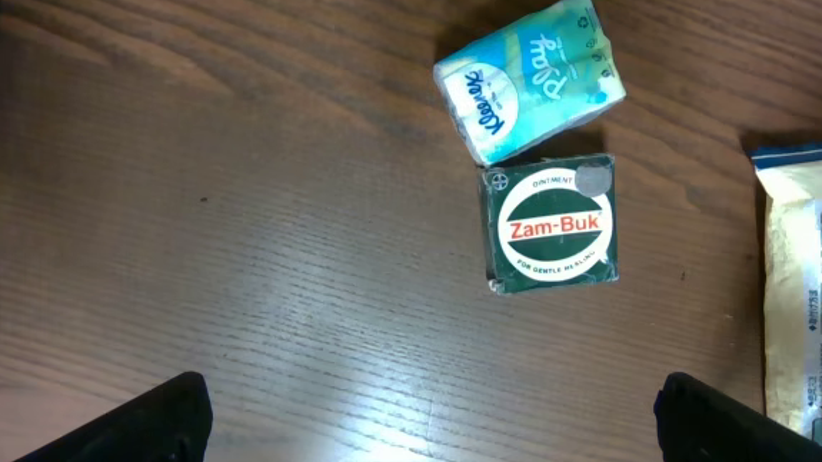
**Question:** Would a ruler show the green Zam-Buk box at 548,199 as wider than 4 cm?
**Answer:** Yep.

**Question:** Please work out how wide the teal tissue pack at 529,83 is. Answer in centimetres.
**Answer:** Looks like 5.0 cm.

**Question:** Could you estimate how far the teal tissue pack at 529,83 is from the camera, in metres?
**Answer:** Roughly 0.202 m from the viewpoint.

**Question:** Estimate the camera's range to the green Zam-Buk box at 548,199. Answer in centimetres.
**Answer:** Roughly 22.2 cm from the viewpoint.

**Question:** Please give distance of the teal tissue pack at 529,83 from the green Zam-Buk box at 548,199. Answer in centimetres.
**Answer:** It's about 5.4 cm.

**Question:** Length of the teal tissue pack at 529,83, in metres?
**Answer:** Around 0.076 m, longest side.

